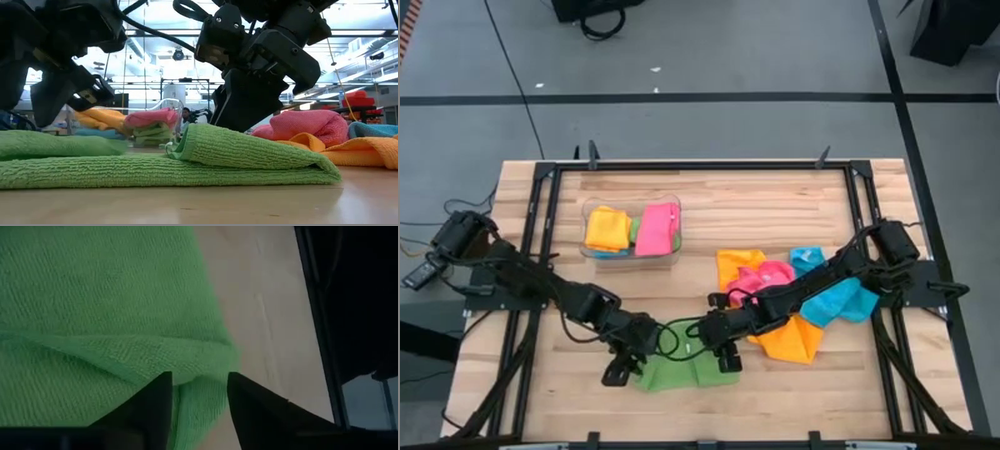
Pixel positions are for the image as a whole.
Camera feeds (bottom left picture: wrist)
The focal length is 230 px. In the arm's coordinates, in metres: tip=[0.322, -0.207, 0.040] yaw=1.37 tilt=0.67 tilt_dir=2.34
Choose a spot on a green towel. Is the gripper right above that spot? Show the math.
Green towel: at (199, 373)
Spot straight below the gripper: (168, 386)
Error right in the picture ≈ 0.015 m
Error up in the picture ≈ 0.008 m
Picture right, in the arm's axes = (cos(yaw), sin(yaw)) = (cos(1.37), sin(1.37)) = (0.199, 0.980)
Picture up, in the arm's axes = (-sin(yaw), cos(yaw)) = (-0.980, 0.199)
Move = error right × picture right + error up × picture up = 0.015 × (0.199, 0.980) + 0.008 × (-0.980, 0.199) = (-0.005, 0.016) m
Target = tip + move = (0.322, -0.207) + (-0.005, 0.016) = (0.317, -0.191) m
Length of the move = √((-0.005)² + 0.016²) = 0.017 m
Lined up (within 0.02 m)? 0.017 < 0.02, so yes
